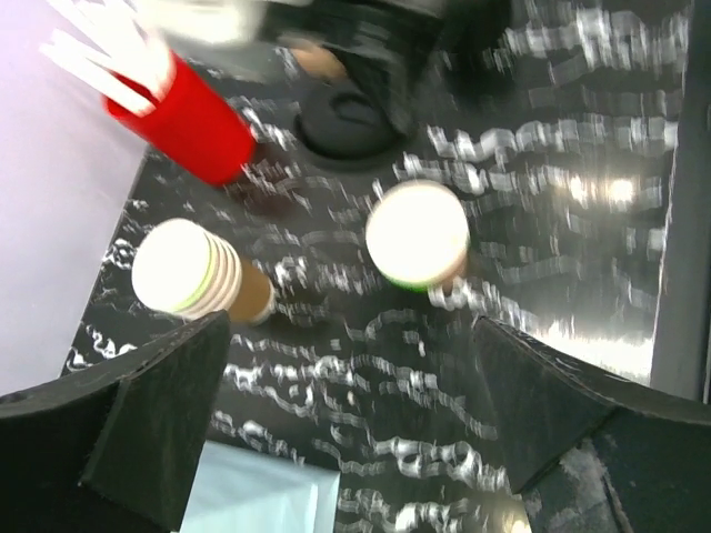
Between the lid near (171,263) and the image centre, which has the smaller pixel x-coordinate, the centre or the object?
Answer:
The object
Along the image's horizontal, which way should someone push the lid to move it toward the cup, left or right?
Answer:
Right
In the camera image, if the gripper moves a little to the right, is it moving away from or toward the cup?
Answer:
Toward
